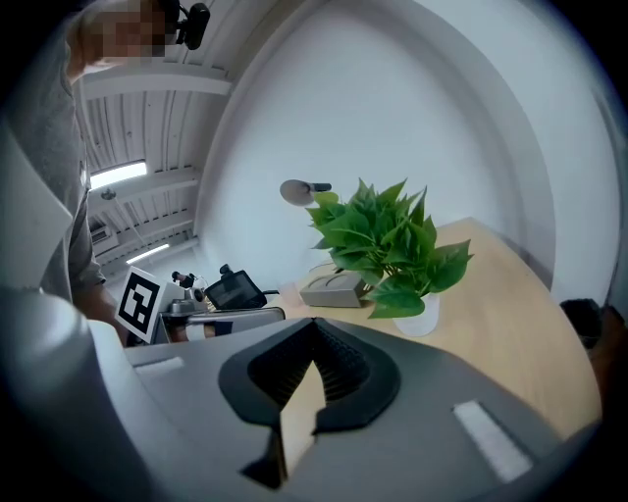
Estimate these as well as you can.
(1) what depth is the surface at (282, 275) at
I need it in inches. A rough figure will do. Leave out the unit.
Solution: 61
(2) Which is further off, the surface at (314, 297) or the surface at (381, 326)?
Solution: surface at (314, 297)
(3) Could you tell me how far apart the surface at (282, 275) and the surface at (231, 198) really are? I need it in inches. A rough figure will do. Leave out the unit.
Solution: 44
